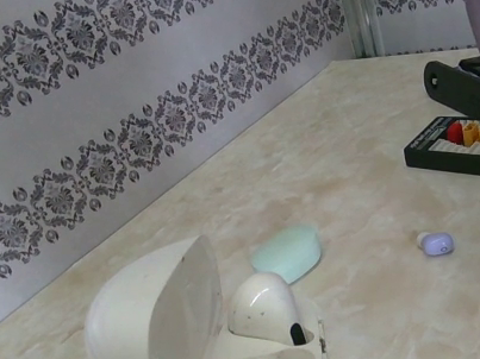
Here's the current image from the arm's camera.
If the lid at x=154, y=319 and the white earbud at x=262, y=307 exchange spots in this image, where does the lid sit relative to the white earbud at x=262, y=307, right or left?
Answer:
right
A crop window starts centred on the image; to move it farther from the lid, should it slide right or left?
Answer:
right
